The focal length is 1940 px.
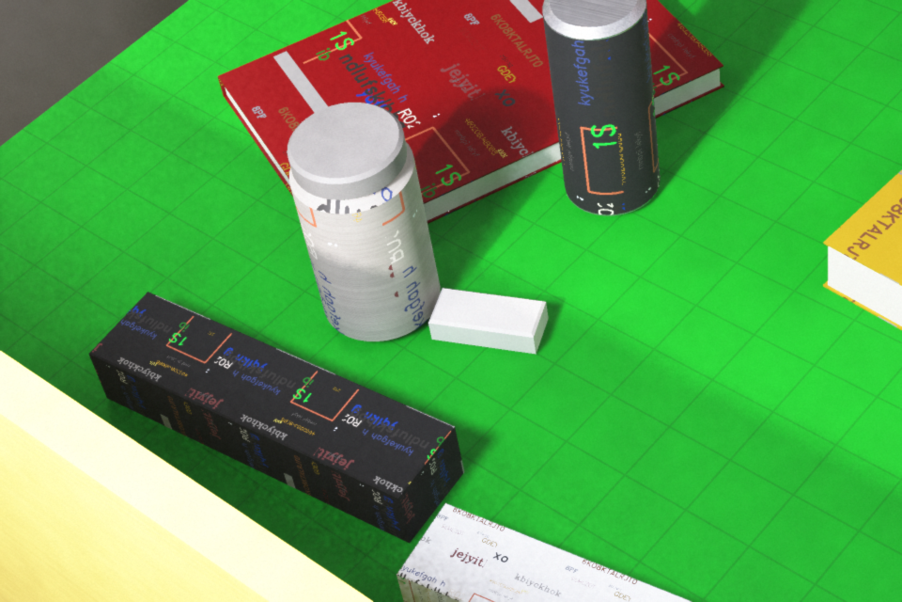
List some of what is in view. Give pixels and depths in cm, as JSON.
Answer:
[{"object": "can", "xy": [603, 102], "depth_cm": 100.5}, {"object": "block", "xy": [489, 321], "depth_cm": 100.9}]

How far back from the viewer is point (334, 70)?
3.808 ft

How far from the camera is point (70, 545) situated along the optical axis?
0.76 m

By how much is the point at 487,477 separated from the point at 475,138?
229 mm

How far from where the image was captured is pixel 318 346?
1035 millimetres

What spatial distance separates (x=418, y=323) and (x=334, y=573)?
0.15m

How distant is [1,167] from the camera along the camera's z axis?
1.17 meters

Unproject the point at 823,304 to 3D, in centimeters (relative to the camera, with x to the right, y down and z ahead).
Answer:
(19.3, 0.2, 100.7)

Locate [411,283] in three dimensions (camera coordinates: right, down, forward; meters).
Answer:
(-0.021, -0.009, 1.003)

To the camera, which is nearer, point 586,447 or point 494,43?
point 586,447

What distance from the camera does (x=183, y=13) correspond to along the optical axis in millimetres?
1245

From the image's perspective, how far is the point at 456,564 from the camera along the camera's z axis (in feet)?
2.90

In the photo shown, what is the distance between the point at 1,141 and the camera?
1479 mm

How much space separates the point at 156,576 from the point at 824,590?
1.104ft

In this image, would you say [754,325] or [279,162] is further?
[279,162]

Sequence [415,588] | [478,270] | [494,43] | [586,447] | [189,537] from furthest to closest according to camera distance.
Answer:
[494,43] → [478,270] → [586,447] → [415,588] → [189,537]

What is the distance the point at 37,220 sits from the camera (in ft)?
3.71

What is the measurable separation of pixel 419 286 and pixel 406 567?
17.9 centimetres
